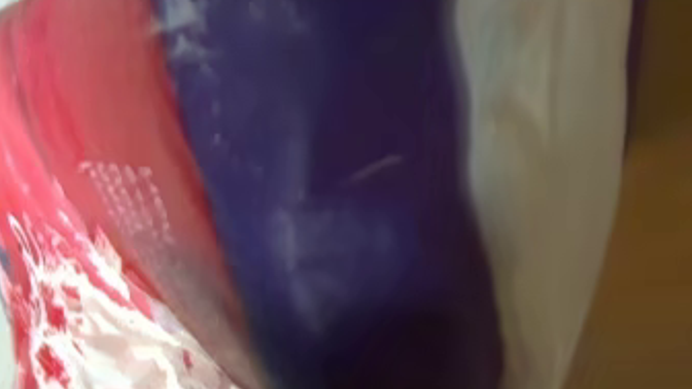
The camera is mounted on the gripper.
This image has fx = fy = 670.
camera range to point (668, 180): 9 inches.
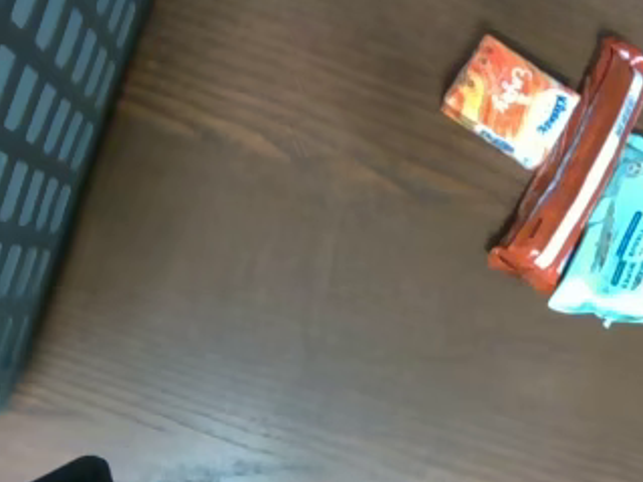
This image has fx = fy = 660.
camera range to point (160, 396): 17 inches.
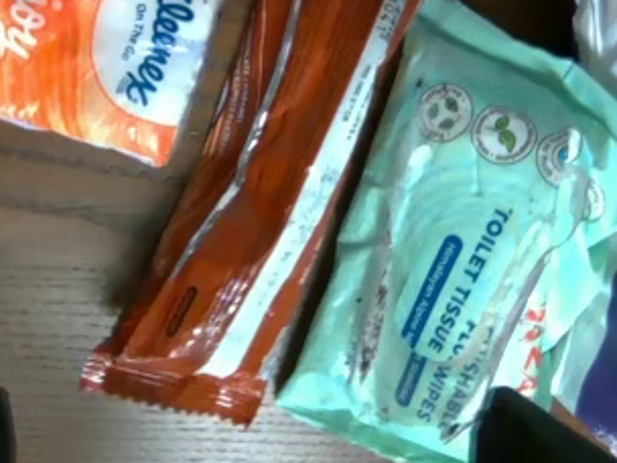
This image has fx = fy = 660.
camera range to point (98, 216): 7 inches.
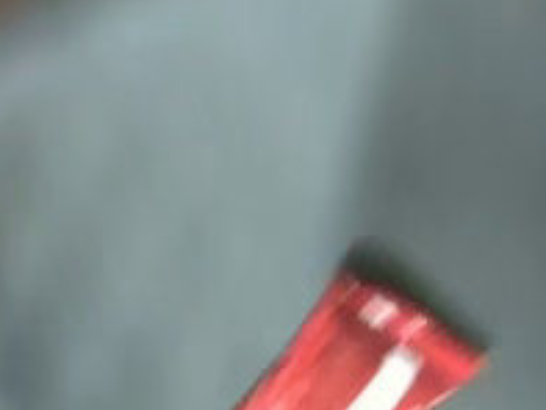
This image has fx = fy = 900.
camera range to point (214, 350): 11 inches.
